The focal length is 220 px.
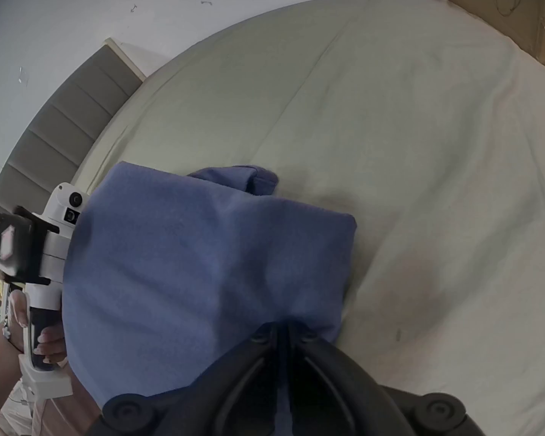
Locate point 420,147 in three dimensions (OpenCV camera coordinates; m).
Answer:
(0.094, -0.047, 0.112)

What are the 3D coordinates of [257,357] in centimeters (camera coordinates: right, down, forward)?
(-0.6, 5.3, 7.1)

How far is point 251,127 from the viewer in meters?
0.18

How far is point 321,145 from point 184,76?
478 millimetres

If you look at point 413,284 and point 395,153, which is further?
point 395,153

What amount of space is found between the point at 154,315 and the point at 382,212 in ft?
0.50

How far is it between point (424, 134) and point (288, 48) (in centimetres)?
25.7

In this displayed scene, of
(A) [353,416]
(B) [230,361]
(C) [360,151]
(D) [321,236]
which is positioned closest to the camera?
(A) [353,416]

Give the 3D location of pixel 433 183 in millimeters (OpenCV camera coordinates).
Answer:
(91, -22, 100)

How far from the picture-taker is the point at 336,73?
181 millimetres

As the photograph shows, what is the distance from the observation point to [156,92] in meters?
0.48

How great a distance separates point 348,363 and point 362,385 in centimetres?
1.2

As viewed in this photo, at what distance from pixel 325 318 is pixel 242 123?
0.591ft

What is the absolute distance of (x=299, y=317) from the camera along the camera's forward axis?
0.310 ft

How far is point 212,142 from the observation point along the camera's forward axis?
0.652ft

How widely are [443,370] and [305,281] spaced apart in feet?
0.27

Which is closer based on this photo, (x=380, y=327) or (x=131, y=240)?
(x=380, y=327)

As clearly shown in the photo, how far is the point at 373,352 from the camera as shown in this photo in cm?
7.8

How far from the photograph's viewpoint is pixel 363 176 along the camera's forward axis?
120mm

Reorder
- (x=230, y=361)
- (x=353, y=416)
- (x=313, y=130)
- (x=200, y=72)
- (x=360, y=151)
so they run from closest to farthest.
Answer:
1. (x=353, y=416)
2. (x=230, y=361)
3. (x=360, y=151)
4. (x=313, y=130)
5. (x=200, y=72)

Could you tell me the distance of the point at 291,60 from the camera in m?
0.23

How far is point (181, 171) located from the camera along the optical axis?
0.652 feet

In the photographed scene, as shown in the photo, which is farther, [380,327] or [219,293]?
[219,293]
